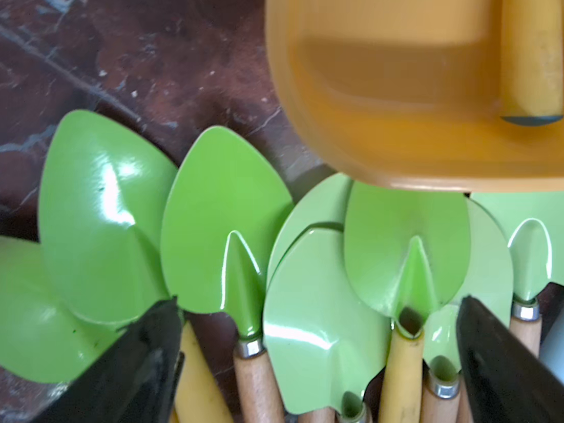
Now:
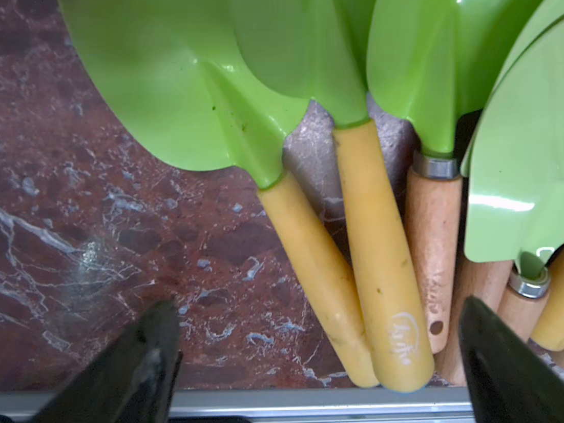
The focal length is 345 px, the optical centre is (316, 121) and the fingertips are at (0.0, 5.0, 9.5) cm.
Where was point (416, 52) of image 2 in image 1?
[211, 270]
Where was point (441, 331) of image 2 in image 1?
out of view
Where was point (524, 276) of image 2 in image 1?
[345, 416]
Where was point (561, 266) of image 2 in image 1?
[380, 398]
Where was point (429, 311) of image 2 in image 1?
out of view
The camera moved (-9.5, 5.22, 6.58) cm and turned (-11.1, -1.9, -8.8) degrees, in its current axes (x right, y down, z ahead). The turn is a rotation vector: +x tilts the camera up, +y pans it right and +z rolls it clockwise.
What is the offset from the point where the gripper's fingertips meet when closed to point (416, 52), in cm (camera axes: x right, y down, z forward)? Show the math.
In image 1: (211, 270)
Lens distortion: small
With the camera's turn undone = (211, 270) rotated by (11.1, 1.9, 8.8) degrees = (214, 180)
Shift in x = 214 - 416 = -202 px
Pixels from centre = 214 - 316 = -102 px
Depth = (focal length * move right - pixels from centre * move ahead) / shift = (345 * (-9.5) - (-102) * 6.58) / (-202) = (-3277.5 - (-671.16)) / (-202) = -2606.34 / (-202) = 12.9 cm
Right of the camera ≈ 3.7 cm
Down from the camera ≈ -2.4 cm
Offset = (right, down, depth) - fingertips = (3.7, -2.4, 12.9) - (0.0, 5.0, 9.5) = (3.7, -7.4, 3.4) cm
Between the fingers? no
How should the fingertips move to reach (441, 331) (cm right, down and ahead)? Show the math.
In image 1: out of view, so can't triangulate
Depth by eye ≈ 15.6 cm
Right of the camera ≈ 5.7 cm
Down from the camera ≈ 8.9 cm
Offset = (right, down, depth) - fingertips = (5.7, 8.9, 15.6) - (0.0, 5.0, 9.5) = (5.7, 3.9, 6.1) cm
Between the fingers? no
